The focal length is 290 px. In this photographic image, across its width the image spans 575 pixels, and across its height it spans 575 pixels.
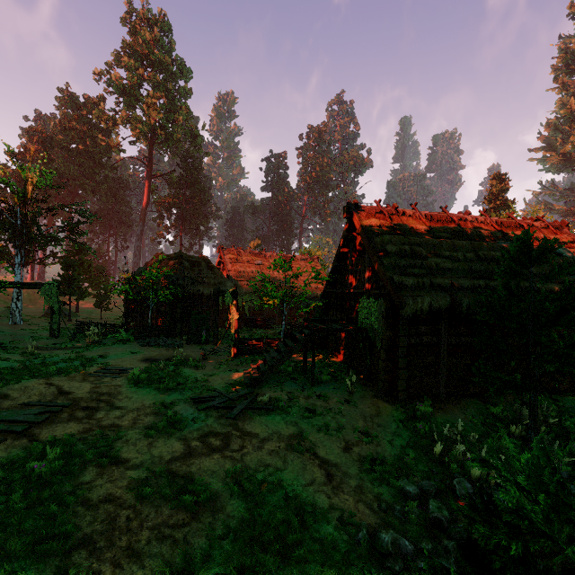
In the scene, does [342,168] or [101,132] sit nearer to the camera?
[101,132]

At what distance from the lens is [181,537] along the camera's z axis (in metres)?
4.59

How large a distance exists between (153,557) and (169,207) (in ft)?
190

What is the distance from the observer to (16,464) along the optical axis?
5.77 m

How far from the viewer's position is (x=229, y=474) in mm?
6004

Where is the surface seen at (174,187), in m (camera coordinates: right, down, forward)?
(-23.36, -20.75, 59.56)

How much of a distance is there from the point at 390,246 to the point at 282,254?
74.8ft

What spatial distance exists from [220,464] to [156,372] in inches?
243

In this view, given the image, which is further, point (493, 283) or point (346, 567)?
point (493, 283)

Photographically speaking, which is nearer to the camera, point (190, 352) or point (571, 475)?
point (571, 475)

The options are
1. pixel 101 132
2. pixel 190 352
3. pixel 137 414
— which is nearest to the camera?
pixel 137 414

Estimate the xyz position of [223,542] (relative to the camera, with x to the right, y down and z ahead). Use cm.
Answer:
(-103, 408, 461)

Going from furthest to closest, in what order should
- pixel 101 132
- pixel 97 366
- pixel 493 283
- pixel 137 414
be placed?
pixel 101 132, pixel 97 366, pixel 493 283, pixel 137 414

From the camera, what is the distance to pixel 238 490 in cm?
573

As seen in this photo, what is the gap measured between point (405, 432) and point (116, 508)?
24.4 feet

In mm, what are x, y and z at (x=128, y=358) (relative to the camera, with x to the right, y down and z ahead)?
(-7774, 3482, 14016)

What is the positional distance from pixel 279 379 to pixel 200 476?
5781 millimetres

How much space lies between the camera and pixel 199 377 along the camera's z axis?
1146 centimetres

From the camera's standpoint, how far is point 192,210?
57.8m

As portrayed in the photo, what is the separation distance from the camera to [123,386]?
10227 millimetres

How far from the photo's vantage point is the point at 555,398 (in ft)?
35.4

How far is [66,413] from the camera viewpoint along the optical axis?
26.8 feet

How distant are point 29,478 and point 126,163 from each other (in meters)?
86.4
